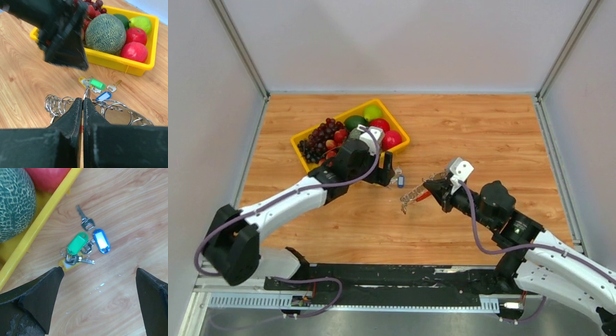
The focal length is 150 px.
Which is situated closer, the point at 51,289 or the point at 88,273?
the point at 51,289

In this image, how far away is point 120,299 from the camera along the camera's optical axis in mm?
283

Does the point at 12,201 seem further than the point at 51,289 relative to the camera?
Yes

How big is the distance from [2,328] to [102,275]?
0.230m

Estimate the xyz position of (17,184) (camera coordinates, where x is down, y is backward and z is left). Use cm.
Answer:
(-7.7, -18.1, 7.6)

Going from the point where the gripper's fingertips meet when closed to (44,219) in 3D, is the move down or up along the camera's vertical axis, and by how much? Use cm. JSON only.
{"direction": "up", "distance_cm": 6.5}

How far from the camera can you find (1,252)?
0.861ft

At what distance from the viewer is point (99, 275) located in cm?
28.3

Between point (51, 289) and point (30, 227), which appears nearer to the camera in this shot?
point (51, 289)

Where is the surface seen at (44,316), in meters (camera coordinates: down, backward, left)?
(0.046, -0.110, 0.028)

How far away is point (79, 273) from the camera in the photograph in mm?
279

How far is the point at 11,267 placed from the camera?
0.207m

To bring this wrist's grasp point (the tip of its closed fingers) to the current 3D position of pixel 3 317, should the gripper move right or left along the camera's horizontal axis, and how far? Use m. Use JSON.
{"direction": "left", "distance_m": 0.046}

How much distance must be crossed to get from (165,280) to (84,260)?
0.176 meters

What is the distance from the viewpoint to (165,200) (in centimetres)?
31.5

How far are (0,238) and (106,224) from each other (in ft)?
0.585

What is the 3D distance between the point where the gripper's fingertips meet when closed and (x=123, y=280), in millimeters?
157

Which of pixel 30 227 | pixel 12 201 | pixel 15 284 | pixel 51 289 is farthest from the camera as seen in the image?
pixel 15 284

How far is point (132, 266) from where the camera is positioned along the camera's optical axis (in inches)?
11.51

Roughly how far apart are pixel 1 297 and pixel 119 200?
28.0 centimetres

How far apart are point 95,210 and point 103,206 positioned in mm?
20

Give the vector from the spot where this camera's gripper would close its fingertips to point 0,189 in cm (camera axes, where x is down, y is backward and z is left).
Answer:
(-8.4, -1.9, 10.1)

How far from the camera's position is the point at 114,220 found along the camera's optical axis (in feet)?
0.973

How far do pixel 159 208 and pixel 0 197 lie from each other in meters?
0.290

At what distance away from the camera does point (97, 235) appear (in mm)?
283

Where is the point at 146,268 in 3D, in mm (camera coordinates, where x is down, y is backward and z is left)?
(34, -296, -127)

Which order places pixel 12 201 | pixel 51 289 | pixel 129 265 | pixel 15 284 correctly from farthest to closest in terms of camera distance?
pixel 129 265, pixel 15 284, pixel 12 201, pixel 51 289
